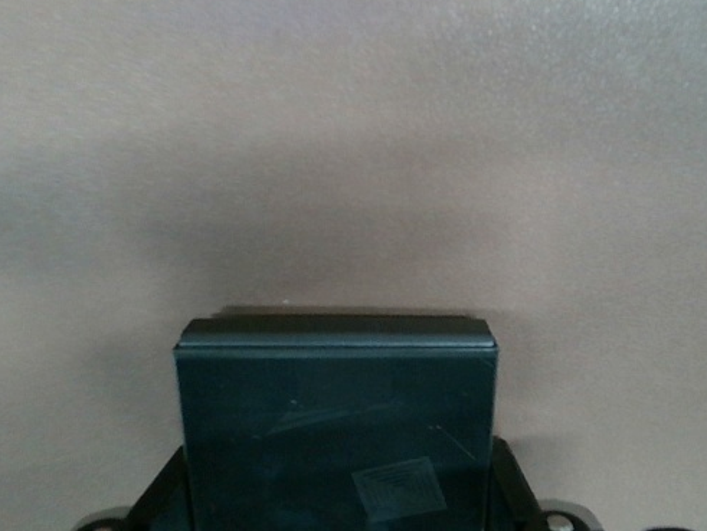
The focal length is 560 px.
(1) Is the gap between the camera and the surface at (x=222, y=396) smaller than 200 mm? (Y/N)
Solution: Y.
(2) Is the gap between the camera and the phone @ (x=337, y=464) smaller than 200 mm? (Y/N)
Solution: Y.
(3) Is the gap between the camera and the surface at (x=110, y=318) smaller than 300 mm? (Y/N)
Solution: Y.
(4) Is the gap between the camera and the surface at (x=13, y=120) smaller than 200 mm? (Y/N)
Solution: Y.
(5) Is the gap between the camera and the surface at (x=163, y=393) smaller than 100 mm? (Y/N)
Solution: N.
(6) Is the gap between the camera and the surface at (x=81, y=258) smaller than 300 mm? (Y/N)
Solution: Y.
